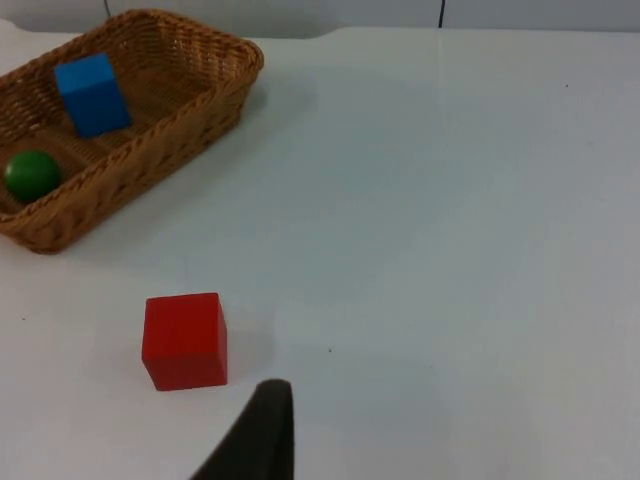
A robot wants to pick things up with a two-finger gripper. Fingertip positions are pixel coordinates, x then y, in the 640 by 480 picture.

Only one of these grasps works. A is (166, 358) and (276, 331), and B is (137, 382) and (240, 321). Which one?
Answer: B

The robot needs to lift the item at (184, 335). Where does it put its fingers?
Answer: [[137, 353], [240, 342]]

